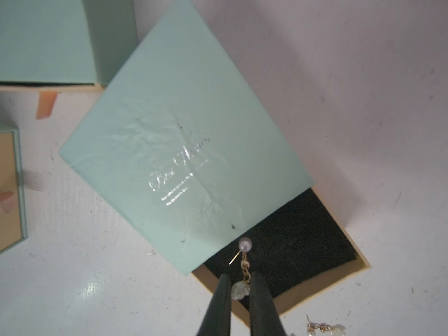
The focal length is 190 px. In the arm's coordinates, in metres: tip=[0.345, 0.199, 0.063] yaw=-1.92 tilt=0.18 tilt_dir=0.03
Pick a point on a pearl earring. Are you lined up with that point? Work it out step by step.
Pearl earring: at (239, 289)
Spot straight below the gripper: (233, 223)
Offset right in the picture ≈ 0.005 m
Offset up in the picture ≈ -0.026 m
Picture right, in the arm's axes = (cos(yaw), sin(yaw)) = (cos(-1.92), sin(-1.92)) = (-0.342, -0.940)
Picture up, in the arm's axes = (-sin(yaw), cos(yaw)) = (0.940, -0.342)
Move = offset right * picture right + offset up * picture up = 0.005 * (-0.342, -0.940) + (-0.026) * (0.940, -0.342) = (-0.026, 0.004) m
Target = tip + move = (0.345, 0.199) + (-0.026, 0.004) = (0.319, 0.203) m
Length of the move = sqrt((-0.026)^2 + 0.004^2) = 0.026 m
Lined up (within 0.02 m)? 0.026 >= 0.02, so no
